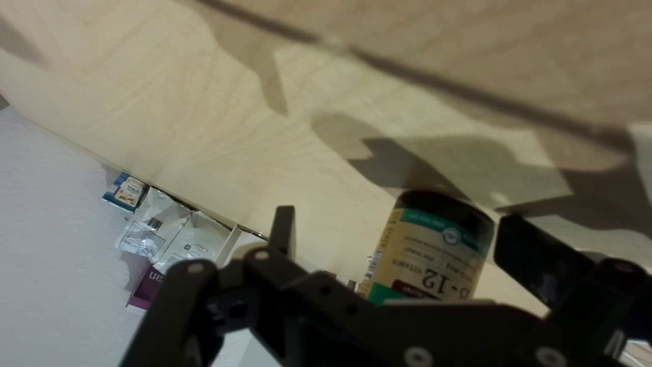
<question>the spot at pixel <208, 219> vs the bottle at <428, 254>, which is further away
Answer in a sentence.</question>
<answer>When the spot at pixel <208, 219> and the bottle at <428, 254> are compared by camera distance, the farther is the spot at pixel <208, 219>.</answer>
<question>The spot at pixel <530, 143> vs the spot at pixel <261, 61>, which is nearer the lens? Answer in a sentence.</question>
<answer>Comparing the spot at pixel <530, 143> and the spot at pixel <261, 61>, the smaller distance from the camera belongs to the spot at pixel <530, 143>.</answer>
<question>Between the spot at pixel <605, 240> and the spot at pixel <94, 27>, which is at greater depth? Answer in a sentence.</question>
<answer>Depth comparison of the spot at pixel <605, 240> and the spot at pixel <94, 27>: the farther is the spot at pixel <94, 27>.</answer>
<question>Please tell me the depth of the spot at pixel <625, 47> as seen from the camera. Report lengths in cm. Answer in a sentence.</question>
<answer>The estimated depth of the spot at pixel <625, 47> from the camera is 7.1 cm.</answer>
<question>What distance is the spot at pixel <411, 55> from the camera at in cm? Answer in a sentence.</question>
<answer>In camera coordinates, the spot at pixel <411, 55> has a depth of 9.7 cm.</answer>
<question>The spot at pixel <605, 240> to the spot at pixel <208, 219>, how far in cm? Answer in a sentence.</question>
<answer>From the spot at pixel <605, 240> to the spot at pixel <208, 219> it is 95.6 cm.</answer>
